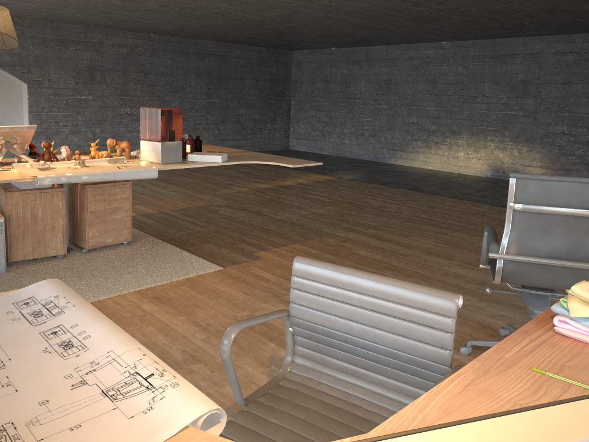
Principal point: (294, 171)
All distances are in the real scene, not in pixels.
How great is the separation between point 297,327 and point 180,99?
10287 mm

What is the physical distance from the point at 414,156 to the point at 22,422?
10.5 m

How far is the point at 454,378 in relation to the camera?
1.09 metres

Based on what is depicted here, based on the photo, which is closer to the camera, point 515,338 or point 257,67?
point 515,338

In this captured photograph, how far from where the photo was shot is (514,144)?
9.35m

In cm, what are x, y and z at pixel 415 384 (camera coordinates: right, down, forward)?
(32, 56, 133)

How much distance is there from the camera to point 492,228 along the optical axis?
8.51 ft

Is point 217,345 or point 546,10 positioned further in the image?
point 546,10

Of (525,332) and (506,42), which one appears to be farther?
(506,42)

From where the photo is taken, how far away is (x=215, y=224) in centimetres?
519

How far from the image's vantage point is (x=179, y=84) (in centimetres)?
1118

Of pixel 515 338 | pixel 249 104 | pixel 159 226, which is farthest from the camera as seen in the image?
pixel 249 104

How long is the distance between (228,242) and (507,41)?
7185 millimetres

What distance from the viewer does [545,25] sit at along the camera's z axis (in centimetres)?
761

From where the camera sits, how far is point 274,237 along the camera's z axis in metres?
4.78

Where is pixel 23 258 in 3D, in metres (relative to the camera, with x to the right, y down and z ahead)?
(-2.01, 0.65, 3.78)

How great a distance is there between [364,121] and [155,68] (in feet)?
15.8

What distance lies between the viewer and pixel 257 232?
4.94 meters

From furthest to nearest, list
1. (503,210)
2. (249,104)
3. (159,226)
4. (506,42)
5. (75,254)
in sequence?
(249,104)
(506,42)
(503,210)
(159,226)
(75,254)

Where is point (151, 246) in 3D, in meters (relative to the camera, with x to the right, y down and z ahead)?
(-1.23, 0.64, 4.36)

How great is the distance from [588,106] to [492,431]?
9493 mm

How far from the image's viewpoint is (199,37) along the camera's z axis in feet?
35.6

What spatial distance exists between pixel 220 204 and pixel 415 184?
384 centimetres
